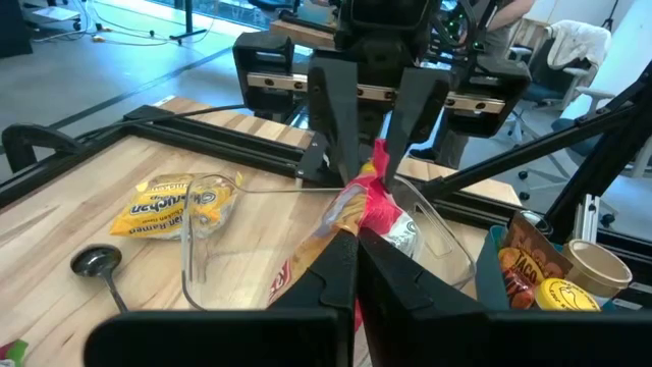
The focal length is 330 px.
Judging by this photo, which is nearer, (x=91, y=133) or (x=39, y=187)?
(x=39, y=187)

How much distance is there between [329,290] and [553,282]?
31.5cm

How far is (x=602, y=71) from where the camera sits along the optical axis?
2943 millimetres

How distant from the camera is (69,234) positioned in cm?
37.0

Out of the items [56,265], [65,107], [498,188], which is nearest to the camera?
[56,265]

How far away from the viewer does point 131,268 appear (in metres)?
0.351

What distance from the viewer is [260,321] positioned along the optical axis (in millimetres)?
35

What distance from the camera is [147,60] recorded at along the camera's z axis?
3236 mm

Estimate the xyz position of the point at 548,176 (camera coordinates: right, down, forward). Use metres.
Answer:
(1.738, -0.077, 2.577)

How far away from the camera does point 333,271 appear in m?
0.073

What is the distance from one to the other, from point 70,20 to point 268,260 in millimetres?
4484

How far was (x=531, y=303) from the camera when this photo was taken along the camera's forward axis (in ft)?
1.089

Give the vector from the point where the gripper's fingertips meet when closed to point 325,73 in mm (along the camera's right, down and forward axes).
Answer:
(-12, -85, 83)

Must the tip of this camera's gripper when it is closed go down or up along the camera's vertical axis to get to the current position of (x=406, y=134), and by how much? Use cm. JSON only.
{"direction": "up", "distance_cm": 4.8}

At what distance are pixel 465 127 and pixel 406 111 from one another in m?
0.072

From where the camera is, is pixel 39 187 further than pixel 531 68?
No

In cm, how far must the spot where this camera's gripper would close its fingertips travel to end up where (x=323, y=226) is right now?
1.3

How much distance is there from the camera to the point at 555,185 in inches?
97.41

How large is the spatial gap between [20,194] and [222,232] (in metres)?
0.249

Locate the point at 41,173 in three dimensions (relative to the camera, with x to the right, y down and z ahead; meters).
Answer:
(-0.377, -0.017, 0.429)

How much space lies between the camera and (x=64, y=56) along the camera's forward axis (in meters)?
2.946

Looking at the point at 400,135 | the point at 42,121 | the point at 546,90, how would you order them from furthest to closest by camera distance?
the point at 546,90 → the point at 42,121 → the point at 400,135

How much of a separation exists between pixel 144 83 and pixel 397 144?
318.7 cm

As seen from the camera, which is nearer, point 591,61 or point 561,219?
point 561,219

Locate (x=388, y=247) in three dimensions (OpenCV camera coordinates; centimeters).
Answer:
(1.6, 1.6, 8.8)

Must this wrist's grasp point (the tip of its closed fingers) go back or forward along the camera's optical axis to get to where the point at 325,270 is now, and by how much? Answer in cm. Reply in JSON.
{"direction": "back", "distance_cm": 3.6}

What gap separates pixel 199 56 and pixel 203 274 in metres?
3.811
